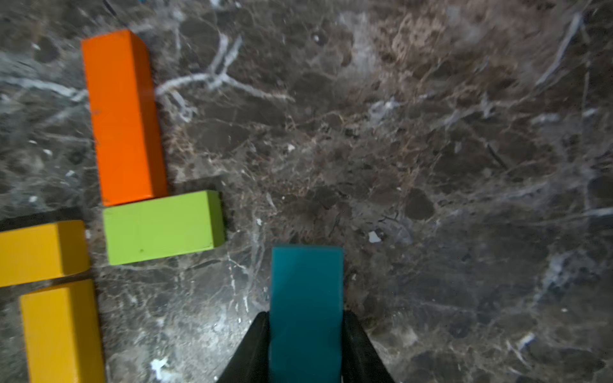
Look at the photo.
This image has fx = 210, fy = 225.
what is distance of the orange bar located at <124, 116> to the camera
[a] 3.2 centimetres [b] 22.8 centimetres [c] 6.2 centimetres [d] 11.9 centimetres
d
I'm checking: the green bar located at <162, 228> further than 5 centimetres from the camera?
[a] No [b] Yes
b
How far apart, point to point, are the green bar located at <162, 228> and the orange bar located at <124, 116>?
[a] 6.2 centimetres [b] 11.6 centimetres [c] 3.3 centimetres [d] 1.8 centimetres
a
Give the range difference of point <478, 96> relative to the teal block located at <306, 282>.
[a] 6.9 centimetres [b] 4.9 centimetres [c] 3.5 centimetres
c
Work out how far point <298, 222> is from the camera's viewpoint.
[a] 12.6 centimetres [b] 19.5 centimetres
a
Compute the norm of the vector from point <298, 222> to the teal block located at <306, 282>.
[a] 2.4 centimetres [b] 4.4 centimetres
b
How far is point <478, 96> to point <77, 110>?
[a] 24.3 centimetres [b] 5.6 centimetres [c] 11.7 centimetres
a
